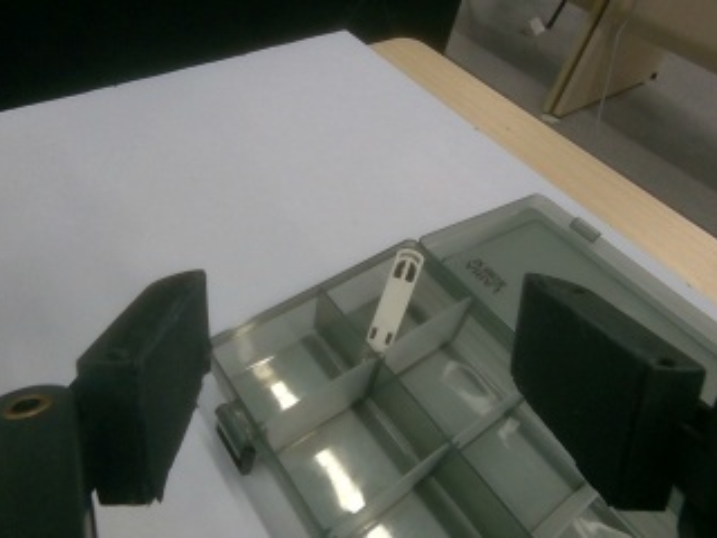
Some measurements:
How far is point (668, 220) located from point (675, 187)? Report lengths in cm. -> That's roughly 134.8 cm.
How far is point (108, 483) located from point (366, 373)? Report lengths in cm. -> That's roughly 16.9 cm.
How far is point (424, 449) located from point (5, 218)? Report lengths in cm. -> That's roughly 29.2 cm.
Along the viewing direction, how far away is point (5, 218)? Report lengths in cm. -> Maybe 29.6 cm.
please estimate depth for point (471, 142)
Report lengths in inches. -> I'd estimate 16.5 in.
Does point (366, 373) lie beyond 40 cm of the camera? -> no
